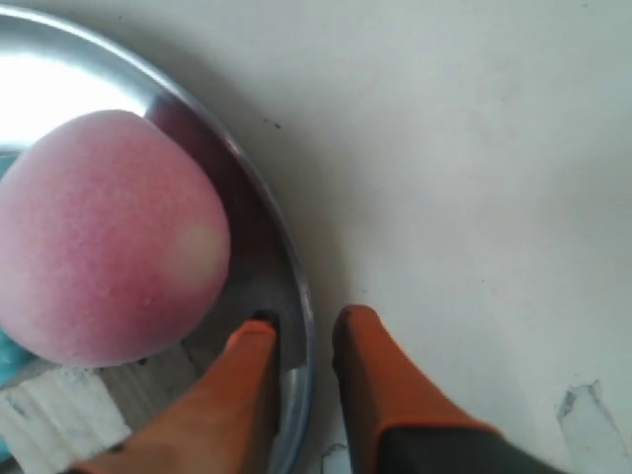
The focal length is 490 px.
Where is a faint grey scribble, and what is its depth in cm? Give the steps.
Location: (581, 399)
Edges: (564, 441), (616, 426)
Apparent size = sqrt((616 - 564)^2 + (441 - 426)^2) = 54 px
Real size: about 2.0 cm
Depth = focal length * real size / apparent size = 490 * 2.0 / 54 = 18.1 cm
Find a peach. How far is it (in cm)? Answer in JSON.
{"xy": [99, 258], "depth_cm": 13.2}
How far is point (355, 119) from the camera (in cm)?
18.1
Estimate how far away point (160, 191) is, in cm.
14.4
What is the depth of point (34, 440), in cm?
17.2
